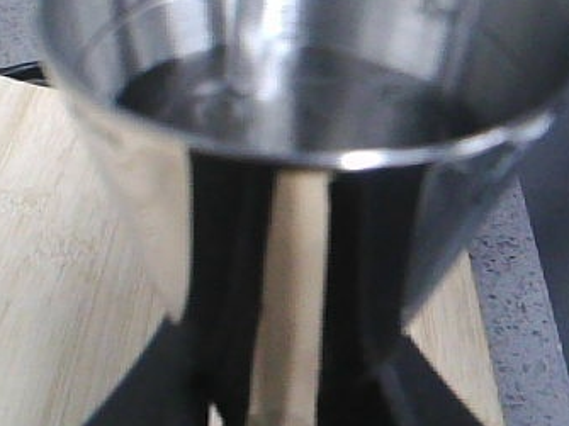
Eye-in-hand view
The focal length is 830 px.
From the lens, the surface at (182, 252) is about 7 centimeters away.
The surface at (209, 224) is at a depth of 6 centimeters.
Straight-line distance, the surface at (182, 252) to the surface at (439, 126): 3 centimeters.
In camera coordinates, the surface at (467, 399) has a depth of 24 centimeters.
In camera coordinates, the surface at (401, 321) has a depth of 8 centimeters.
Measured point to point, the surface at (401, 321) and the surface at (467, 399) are 17 centimeters apart.
